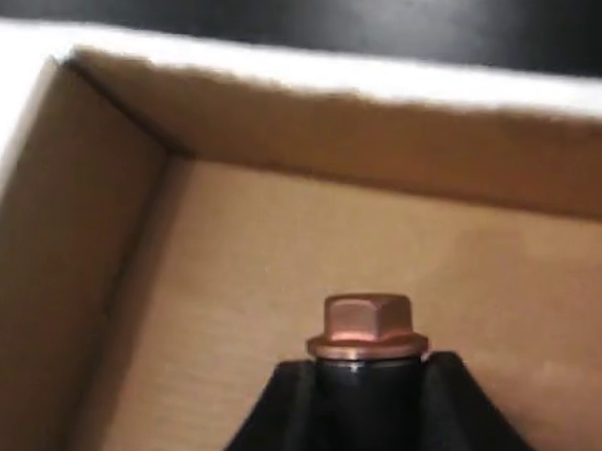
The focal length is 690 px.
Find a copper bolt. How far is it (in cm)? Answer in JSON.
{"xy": [367, 324], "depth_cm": 11.0}
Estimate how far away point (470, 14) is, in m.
0.231
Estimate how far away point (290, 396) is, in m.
0.111
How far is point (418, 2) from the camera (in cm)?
23.5
